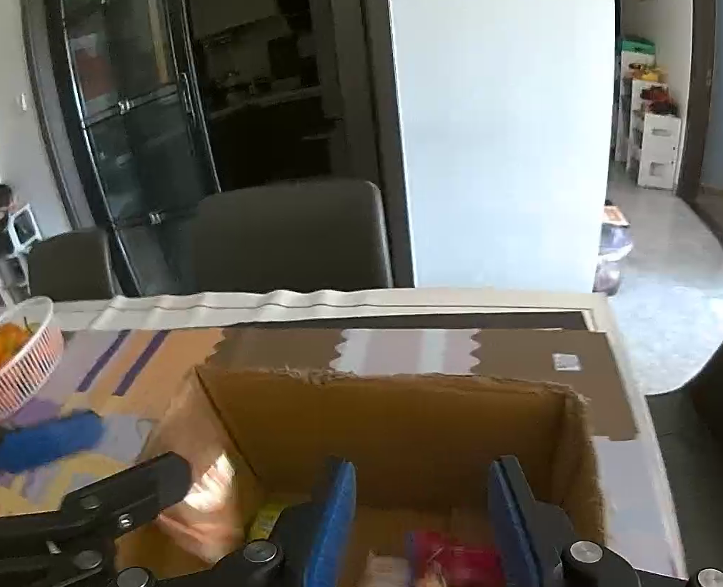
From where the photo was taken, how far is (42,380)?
55.1 cm

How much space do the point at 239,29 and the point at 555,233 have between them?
3.237 m

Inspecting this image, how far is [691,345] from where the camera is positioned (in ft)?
4.532

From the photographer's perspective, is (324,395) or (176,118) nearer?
(324,395)

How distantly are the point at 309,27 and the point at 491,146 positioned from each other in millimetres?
2682

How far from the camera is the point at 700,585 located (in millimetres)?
48

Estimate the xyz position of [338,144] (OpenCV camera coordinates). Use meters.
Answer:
(-0.091, -0.537, 1.527)

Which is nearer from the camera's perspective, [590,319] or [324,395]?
[324,395]

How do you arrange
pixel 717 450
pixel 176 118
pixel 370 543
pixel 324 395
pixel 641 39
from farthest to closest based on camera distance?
pixel 641 39 → pixel 176 118 → pixel 717 450 → pixel 370 543 → pixel 324 395

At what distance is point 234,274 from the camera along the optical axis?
2.468 ft

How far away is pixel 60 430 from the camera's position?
15.2 cm

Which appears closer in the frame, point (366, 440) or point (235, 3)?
point (366, 440)

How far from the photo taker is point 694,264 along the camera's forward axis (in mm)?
1860

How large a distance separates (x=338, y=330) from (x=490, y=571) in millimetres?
349

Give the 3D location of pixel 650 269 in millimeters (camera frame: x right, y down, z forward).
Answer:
(1435, -162, 1872)

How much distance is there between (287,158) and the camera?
3362 mm

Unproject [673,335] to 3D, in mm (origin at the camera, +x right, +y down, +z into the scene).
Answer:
(1242, 137, 1441)

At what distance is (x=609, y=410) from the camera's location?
35.9 cm

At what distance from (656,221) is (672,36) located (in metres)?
1.631

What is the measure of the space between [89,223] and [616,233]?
2392 mm

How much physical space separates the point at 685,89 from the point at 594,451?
3.448m

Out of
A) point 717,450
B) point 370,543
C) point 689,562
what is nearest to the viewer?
point 370,543

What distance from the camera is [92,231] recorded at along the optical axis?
2.606 feet
